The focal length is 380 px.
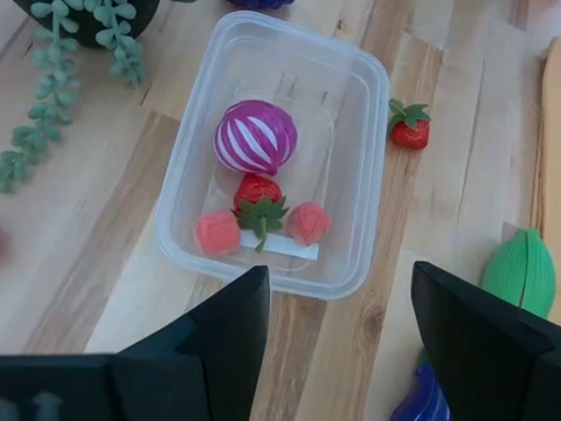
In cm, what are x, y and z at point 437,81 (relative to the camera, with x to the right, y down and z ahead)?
(14.5, -11.9, 34.1)

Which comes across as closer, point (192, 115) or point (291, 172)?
point (192, 115)

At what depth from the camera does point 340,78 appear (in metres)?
0.315

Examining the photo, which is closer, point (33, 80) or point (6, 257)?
point (6, 257)

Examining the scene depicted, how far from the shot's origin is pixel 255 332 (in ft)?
0.287

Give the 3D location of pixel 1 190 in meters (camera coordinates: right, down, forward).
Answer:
(-0.165, -0.012, 0.233)

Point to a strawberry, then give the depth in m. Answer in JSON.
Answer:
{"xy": [260, 192], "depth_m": 0.239}

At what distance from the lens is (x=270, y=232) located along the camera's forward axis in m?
0.261

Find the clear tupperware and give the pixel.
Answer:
[359, 176]

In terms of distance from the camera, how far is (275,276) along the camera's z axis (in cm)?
20.4

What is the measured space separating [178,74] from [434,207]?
223mm

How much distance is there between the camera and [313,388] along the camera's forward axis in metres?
0.240

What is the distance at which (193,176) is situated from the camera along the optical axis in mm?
256

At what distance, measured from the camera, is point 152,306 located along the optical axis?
235 millimetres

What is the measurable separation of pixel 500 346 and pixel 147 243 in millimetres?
220

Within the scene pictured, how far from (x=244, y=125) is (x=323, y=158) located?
0.085 meters

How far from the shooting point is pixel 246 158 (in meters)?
0.230

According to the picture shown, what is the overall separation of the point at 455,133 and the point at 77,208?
11.86 inches
